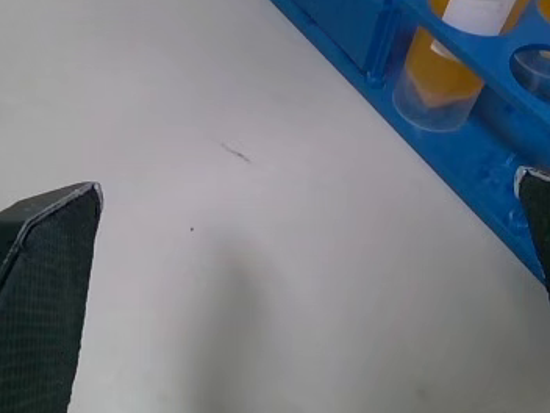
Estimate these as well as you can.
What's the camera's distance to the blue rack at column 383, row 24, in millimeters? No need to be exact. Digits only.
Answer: 206
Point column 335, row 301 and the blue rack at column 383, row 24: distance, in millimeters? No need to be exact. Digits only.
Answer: 96
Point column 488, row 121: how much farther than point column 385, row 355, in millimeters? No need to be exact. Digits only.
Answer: 56
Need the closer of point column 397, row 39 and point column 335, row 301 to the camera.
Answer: point column 335, row 301
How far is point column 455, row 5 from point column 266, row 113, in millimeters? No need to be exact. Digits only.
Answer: 70
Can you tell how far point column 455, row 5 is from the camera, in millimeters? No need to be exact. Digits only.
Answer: 183
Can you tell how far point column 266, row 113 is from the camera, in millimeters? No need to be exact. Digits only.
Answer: 213
